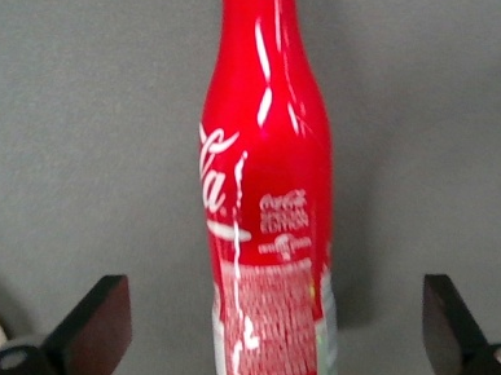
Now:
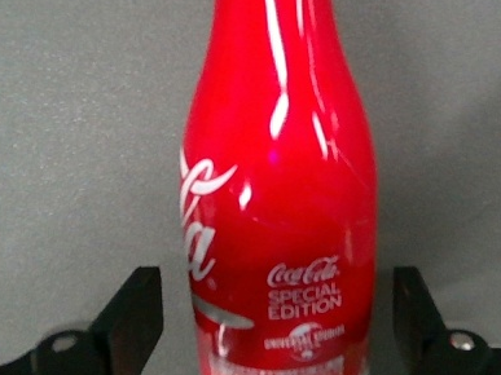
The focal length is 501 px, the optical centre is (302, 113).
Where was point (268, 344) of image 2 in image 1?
[261, 249]
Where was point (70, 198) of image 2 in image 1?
[112, 168]
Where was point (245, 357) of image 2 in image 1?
[245, 258]
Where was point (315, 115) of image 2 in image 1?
[289, 104]
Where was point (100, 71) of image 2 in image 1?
[135, 75]
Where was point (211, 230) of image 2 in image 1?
[223, 175]
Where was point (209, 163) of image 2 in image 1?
[221, 131]
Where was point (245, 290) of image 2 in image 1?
[245, 213]
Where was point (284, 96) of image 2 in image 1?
[268, 90]
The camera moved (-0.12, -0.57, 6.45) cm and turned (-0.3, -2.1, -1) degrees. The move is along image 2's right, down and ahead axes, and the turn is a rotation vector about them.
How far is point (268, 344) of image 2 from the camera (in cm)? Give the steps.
In image 1: (261, 249)
Lens distortion: small
With the camera's turn undone = (261, 249) rotated by (0.3, 2.1, 1) degrees = (277, 245)
Parallax in y = 245 - 344 = -99 px
Pixels from centre = 245 - 113 = 132 px
Depth = (focal length * move down - pixels from centre * move ahead) / parallax = (501 * (-0.57) - 132 * 6.45) / (-99) = (-285.57 - 851.4) / (-99) = -1136.97 / (-99) = 11.5 cm
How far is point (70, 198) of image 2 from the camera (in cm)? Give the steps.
In image 1: (112, 168)
Lens distortion: small
With the camera's turn undone = (112, 168) rotated by (0.3, 2.1, 1) degrees = (132, 162)
Parallax in x = 132 - 70 = 62 px
Pixels from centre = 132 - 302 = -170 px
Depth = (focal length * move right - pixels from centre * move ahead) / parallax = (501 * (-0.12) - (-170) * 6.45) / 62 = (-60.12 - (-1096.5)) / 62 = 1036.38 / 62 = 16.7 cm
